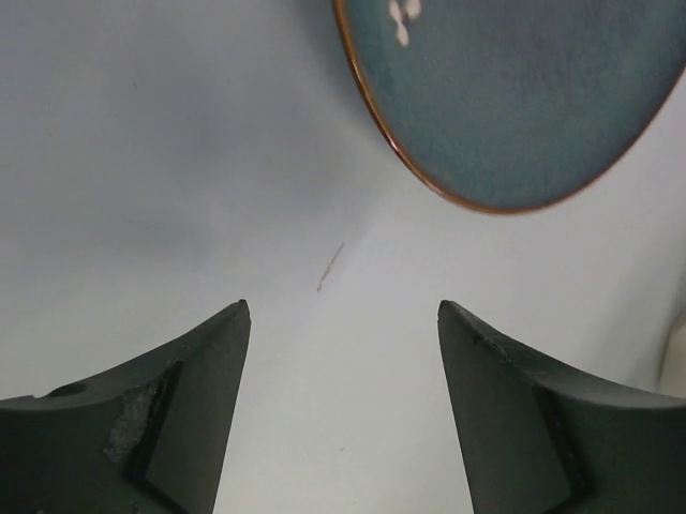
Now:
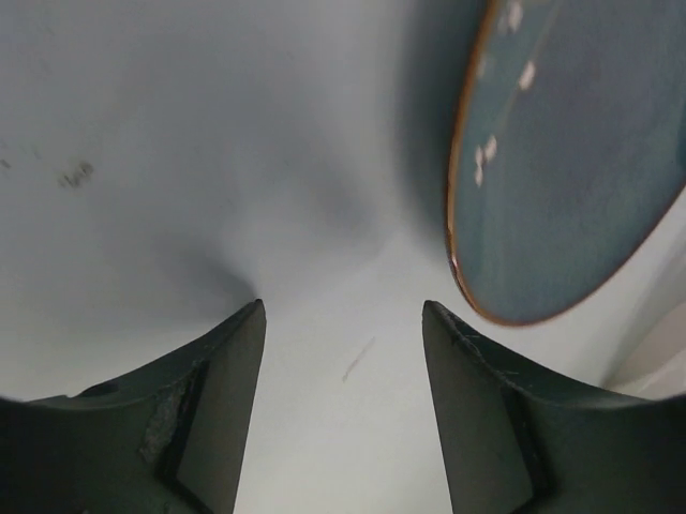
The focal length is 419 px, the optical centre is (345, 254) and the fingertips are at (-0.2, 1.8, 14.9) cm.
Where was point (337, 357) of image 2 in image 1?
[306, 263]
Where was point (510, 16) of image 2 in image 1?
out of view
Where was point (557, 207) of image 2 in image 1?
[532, 82]
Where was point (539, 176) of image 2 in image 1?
[497, 44]
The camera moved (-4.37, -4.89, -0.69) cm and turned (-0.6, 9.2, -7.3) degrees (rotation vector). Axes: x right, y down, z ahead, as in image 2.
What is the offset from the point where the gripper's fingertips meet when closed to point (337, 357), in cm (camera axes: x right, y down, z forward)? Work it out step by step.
Match in image 1: (306, 263)
Lens distortion: small
With the camera's turn undone = (306, 263) rotated by (0.6, -9.2, 7.3) degrees = (236, 249)
Shift in y = 249 - 357 = -108 px
Pixels from centre = 249 - 254 = -5 px
Depth = (focal length × move down - pixels from centre × move ahead) / shift = (419 × (-4.89) - (-5) × (-0.69)) / (-108) = (-2048.91 - 3.45) / (-108) = -2052.36 / (-108) = 19.0 cm
Right of the camera = (x - centre x) × depth / focal length = (337 - 345) × 19.0 / 419 = -0.4 cm
Down from the camera = (y - centre y) × depth / focal length = (357 - 254) × 19.0 / 419 = 4.7 cm
Offset = (right, down, depth) - fingertips = (-0.4, 4.7, 19.0) - (-0.2, 1.8, 14.9) = (-0.2, 2.9, 4.1) cm
If I closed now, would that point be between the fingertips? no
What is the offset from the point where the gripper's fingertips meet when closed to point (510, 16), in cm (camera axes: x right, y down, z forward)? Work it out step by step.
Match in image 1: out of view, so can't triangulate
Estimated depth ≈ 14.0 cm
Right of the camera = (x - centre x) × depth / focal length = (510 - 345) × 14.0 / 419 = 5.5 cm
Down from the camera = (y - centre y) × depth / focal length = (16 - 254) × 14.0 / 419 = -8.0 cm
Offset = (right, down, depth) - fingertips = (5.5, -8.0, 14.0) - (-0.2, 1.8, 14.9) = (5.7, -9.8, -0.9) cm
If I closed now, would that point be between the fingertips? no
